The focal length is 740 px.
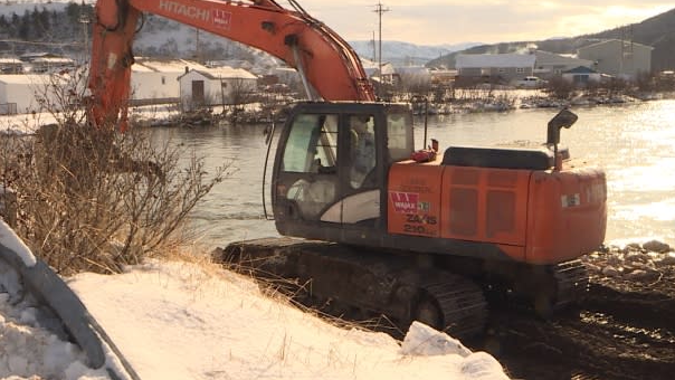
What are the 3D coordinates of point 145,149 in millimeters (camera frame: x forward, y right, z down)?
(7268, -1903, -405)

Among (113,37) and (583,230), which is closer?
(583,230)

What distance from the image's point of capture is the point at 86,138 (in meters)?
6.78

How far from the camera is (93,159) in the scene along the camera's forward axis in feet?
21.9

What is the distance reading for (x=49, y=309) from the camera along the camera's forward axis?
4.24 m

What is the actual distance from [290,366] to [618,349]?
173 inches

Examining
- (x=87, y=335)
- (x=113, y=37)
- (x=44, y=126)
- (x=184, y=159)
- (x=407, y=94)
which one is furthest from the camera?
(x=407, y=94)

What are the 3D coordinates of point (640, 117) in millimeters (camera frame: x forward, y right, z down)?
(44311, 17904, -4265)

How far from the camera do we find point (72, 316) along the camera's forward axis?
402cm

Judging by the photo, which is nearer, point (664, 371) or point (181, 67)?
point (664, 371)

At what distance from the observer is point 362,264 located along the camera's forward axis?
8428mm

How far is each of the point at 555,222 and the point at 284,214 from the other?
3.16 m

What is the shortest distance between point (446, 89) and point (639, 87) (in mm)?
22325

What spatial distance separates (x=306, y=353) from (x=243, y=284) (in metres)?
1.99

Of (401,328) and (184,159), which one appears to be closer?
(401,328)

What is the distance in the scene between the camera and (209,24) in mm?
10158

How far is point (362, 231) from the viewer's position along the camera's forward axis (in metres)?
8.46

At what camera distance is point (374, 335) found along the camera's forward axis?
6108mm

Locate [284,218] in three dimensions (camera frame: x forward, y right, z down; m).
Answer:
(8.92, -0.64, 0.34)

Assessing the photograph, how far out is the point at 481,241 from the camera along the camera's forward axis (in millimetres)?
7837

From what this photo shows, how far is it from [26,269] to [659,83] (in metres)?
81.7

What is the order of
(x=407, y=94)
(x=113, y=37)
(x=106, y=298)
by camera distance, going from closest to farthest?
(x=106, y=298) < (x=113, y=37) < (x=407, y=94)

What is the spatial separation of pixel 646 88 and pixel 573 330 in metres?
72.3
